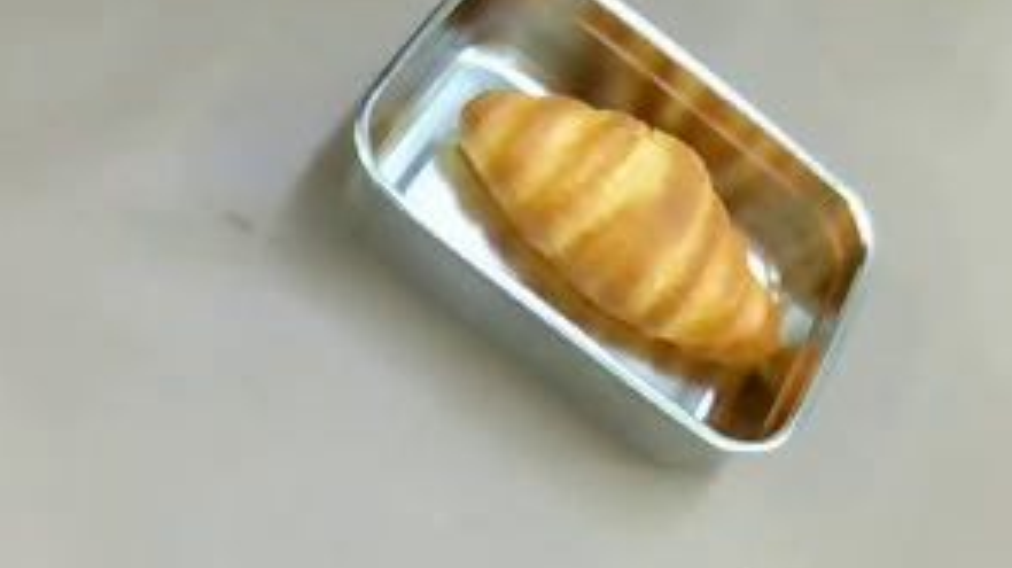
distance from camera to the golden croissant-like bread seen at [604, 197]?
43.9 cm
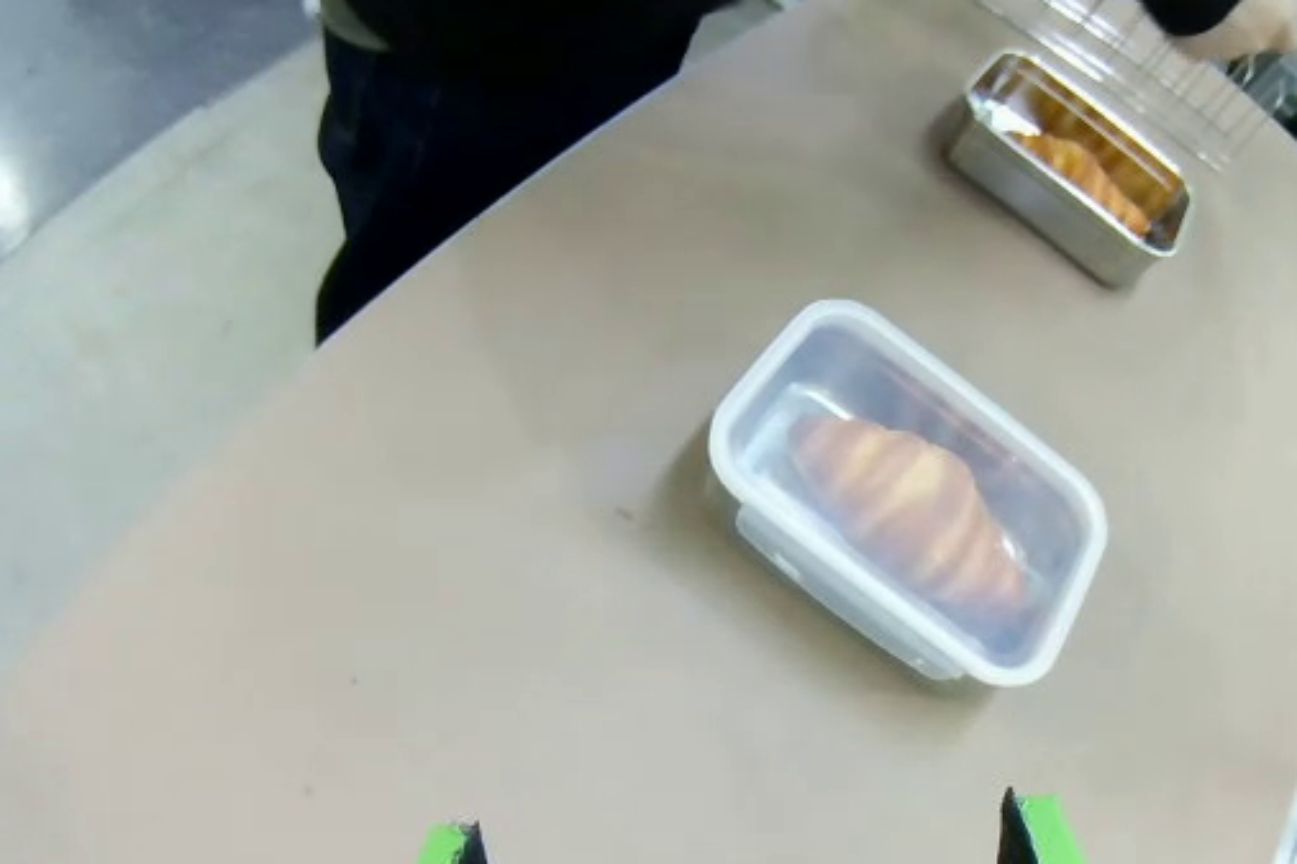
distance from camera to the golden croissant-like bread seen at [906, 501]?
43.8 cm
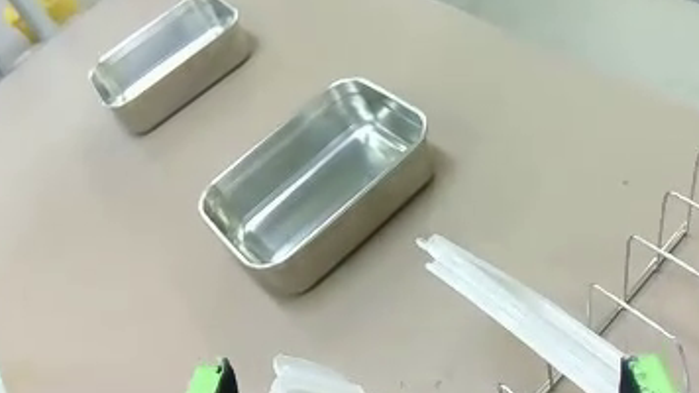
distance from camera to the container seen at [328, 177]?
63.6 cm
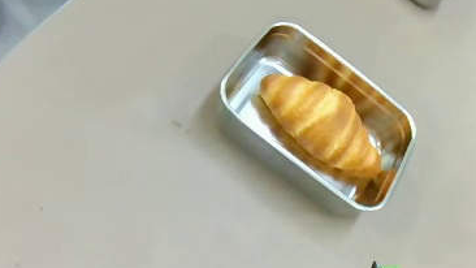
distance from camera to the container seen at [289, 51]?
46.6 cm
